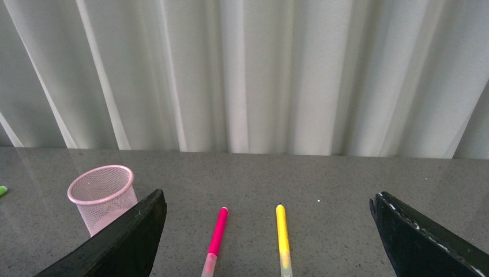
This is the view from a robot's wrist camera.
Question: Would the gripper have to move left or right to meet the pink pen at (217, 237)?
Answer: Horizontally, the pink pen at (217, 237) is offset from the gripper to the left.

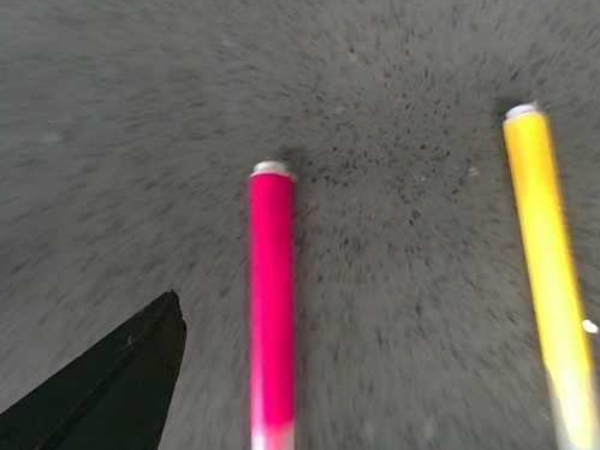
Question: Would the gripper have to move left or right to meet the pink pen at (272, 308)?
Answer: Horizontally, the pink pen at (272, 308) is offset from the gripper to the left.

